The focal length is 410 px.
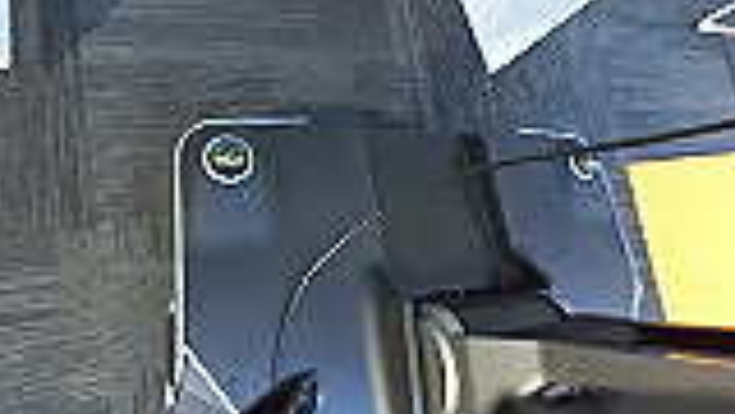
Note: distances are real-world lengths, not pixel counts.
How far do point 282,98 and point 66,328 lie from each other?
1.789ft

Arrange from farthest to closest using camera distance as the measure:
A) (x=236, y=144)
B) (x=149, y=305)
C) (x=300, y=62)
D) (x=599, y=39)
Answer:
(x=599, y=39) > (x=300, y=62) > (x=149, y=305) > (x=236, y=144)

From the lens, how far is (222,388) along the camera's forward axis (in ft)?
1.236

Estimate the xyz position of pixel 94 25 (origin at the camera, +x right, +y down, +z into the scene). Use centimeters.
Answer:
(-50.8, -33.8, 76.9)

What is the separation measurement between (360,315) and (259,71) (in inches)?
23.91

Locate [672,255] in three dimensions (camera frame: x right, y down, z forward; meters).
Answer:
(0.794, 0.126, 1.064)

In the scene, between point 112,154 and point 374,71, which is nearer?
point 112,154

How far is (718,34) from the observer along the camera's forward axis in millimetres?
1511

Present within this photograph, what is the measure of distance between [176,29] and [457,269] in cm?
72.3

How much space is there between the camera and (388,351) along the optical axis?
45.0 cm

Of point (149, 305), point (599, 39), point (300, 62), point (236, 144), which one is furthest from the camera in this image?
point (599, 39)

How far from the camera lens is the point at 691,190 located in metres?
1.127

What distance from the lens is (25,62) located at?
696mm

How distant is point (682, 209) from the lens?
1.089m

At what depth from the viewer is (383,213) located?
1.637 feet

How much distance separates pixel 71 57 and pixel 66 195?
26.3 centimetres

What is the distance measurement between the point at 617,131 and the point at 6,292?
4.591 ft

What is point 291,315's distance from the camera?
0.428 meters

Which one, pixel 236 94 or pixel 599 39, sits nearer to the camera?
pixel 236 94

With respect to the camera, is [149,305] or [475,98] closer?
[149,305]

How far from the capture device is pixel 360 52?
3.152 feet

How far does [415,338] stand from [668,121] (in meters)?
1.242

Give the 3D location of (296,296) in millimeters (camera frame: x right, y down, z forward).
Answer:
(-76, 95, 435)
